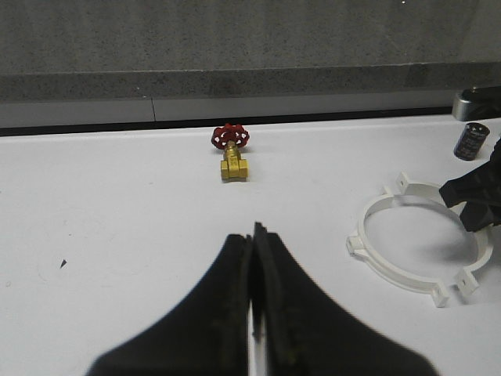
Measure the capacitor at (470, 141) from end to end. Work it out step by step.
True size ≈ 5.2 cm
Endpoints: (462, 159), (480, 124)
Size in pixels = √((480 - 462)² + (159 - 124)²) = 39 px
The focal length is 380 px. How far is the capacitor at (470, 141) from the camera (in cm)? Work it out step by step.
Depth = focal length × true size / size in pixels = 380 × 5.2 / 39 = 50.7 cm
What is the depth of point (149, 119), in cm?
57.5
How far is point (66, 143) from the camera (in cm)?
54.4
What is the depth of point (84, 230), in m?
0.43
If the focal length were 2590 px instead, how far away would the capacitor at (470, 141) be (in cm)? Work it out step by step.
Depth = focal length × true size / size in pixels = 2590 × 5.2 / 39 = 345.3 cm
